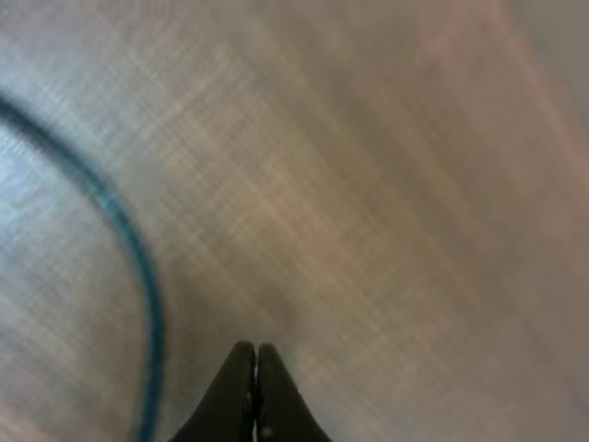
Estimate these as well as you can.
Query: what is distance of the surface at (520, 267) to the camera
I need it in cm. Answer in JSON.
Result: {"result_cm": 20.0}
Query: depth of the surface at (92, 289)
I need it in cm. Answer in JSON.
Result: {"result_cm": 11.5}
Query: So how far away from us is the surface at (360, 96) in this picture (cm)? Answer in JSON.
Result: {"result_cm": 16.4}
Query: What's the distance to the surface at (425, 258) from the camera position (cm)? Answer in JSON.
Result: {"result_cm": 17.4}
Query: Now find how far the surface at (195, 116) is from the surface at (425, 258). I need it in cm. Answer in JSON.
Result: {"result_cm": 11.0}
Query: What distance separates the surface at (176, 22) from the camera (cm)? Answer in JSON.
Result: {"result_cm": 13.2}
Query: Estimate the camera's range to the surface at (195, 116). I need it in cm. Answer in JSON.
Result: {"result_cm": 13.3}
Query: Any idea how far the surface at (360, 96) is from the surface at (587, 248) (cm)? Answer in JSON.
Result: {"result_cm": 15.6}
